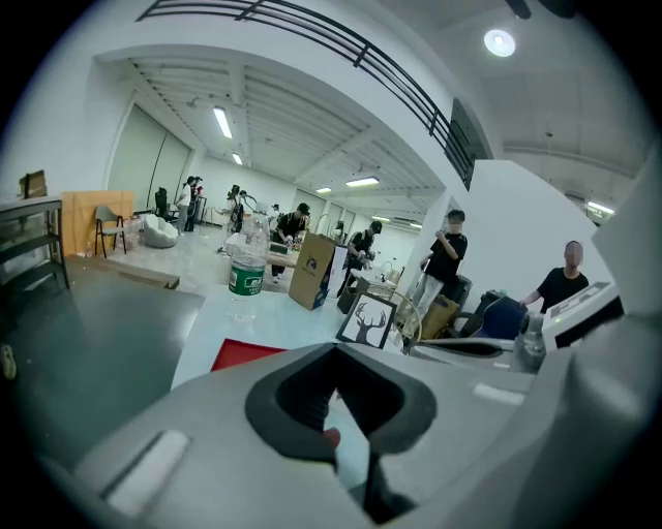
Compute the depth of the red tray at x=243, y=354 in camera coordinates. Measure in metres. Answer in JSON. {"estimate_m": 0.29}
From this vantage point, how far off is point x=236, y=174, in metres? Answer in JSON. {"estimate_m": 3.94}
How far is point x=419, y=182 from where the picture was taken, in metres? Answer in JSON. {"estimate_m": 2.68}
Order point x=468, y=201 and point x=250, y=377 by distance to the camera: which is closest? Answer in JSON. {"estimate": "point x=250, y=377"}
